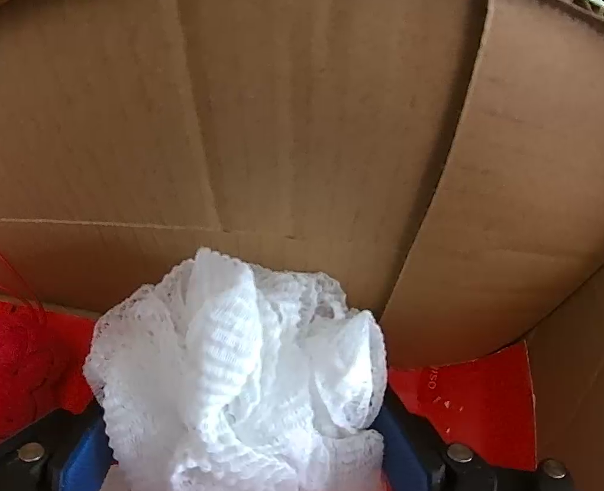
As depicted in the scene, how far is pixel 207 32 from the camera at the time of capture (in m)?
0.053

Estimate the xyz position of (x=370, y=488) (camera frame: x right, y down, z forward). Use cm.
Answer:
(2.3, 7.0, 8.8)

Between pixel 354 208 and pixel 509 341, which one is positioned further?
pixel 509 341

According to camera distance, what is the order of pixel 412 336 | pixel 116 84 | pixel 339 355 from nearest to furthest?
1. pixel 116 84
2. pixel 339 355
3. pixel 412 336

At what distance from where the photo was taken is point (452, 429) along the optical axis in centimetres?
12.8

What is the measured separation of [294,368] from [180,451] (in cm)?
3.2

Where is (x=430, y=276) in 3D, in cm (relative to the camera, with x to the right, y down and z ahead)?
(3.7, 0.8, 10.1)

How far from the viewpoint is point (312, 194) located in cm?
8.2

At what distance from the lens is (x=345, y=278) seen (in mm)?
105

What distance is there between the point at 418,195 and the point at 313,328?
4.0cm

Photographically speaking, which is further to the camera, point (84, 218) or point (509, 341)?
point (509, 341)

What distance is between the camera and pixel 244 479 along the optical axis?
2.65 inches

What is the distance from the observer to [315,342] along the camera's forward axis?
0.083 m

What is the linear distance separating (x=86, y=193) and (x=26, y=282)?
8.7cm

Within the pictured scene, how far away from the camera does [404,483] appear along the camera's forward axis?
76 millimetres

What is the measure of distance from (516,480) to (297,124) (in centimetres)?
9.9

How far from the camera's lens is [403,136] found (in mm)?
67
